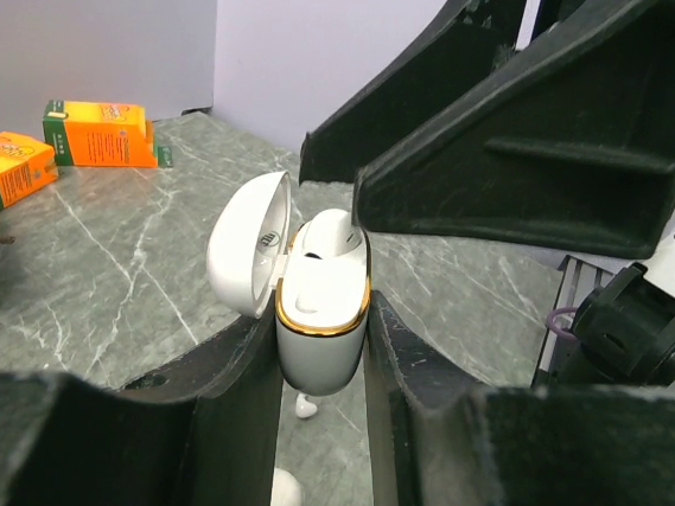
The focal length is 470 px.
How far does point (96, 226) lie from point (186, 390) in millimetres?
550

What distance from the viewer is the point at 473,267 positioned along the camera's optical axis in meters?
0.63

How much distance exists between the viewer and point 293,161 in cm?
79.0

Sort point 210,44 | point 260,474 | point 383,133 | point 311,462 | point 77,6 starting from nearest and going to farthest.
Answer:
1. point 260,474
2. point 383,133
3. point 311,462
4. point 77,6
5. point 210,44

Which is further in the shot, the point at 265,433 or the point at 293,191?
the point at 293,191

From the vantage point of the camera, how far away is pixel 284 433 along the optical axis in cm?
38.2

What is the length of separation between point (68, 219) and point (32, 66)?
0.834 ft

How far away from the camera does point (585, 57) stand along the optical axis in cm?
10.5

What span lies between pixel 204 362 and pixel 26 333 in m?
0.41

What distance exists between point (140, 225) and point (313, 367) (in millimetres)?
517

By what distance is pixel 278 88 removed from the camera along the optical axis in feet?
2.72

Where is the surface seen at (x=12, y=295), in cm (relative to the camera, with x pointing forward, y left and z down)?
(44.4, 30.9, 4.1)

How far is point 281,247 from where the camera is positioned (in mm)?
131

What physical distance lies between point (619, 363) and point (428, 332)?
18.9cm

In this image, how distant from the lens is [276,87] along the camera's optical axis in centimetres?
83.1

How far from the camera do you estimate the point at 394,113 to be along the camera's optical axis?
0.492 feet

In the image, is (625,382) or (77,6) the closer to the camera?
(625,382)

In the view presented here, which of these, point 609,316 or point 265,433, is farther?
point 609,316

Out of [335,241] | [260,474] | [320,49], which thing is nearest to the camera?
[260,474]

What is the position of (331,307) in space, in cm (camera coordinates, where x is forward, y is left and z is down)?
(11.0, 0.1, 1.3)

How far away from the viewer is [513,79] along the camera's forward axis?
103 millimetres

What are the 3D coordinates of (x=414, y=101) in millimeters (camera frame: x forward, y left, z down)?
(150, -25, -50)

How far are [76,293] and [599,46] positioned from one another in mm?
487
